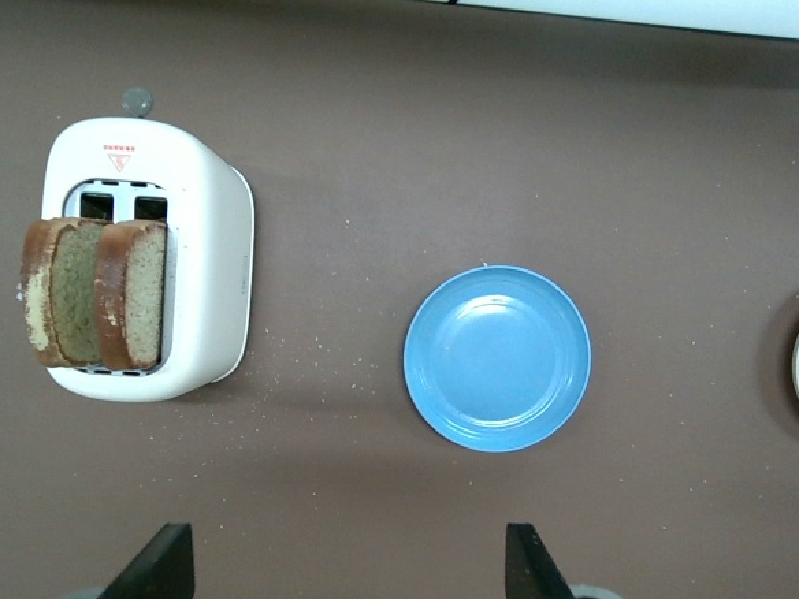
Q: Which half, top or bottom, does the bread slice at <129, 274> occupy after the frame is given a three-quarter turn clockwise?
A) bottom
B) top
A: A
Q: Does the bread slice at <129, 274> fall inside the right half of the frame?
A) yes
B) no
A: B
